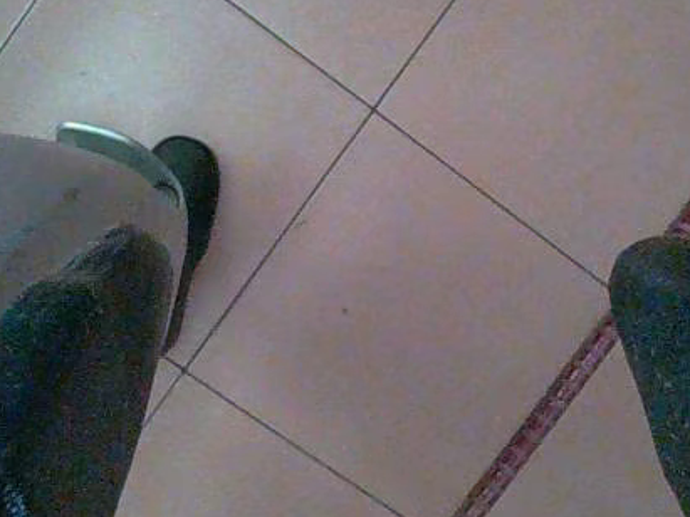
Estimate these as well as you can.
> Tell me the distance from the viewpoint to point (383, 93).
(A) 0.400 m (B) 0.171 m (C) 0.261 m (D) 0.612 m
(D)
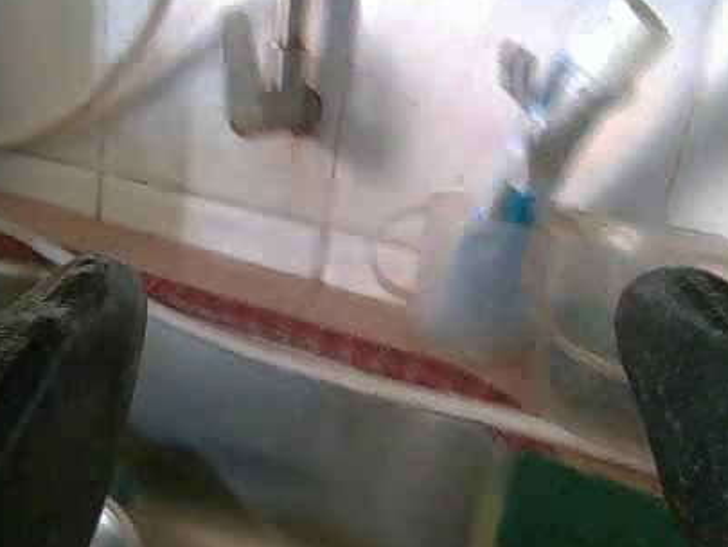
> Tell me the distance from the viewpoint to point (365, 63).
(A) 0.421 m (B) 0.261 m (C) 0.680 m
(A)
